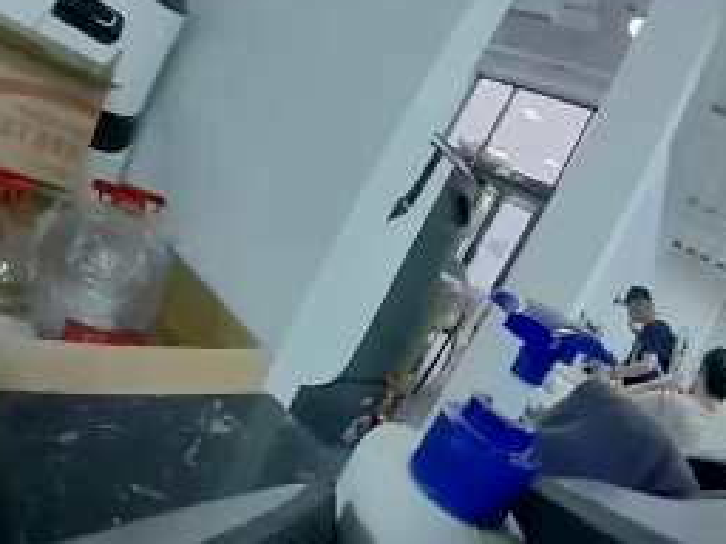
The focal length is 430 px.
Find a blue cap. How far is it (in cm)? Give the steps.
Location: (472, 457)
Edge pixels: (426, 429), (519, 494)
Size in pixels = √((519 − 426)² + (494 − 429)²) = 113 px
Actual size ≈ 2.7 cm
Distance = focal length × actual size ÷ size in pixels = 430 × 2.7 ÷ 113 = 10.3 cm
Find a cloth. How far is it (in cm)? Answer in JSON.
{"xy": [619, 434], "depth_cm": 12.9}
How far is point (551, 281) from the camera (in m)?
1.352
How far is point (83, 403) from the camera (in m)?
0.237
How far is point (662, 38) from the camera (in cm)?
130.7
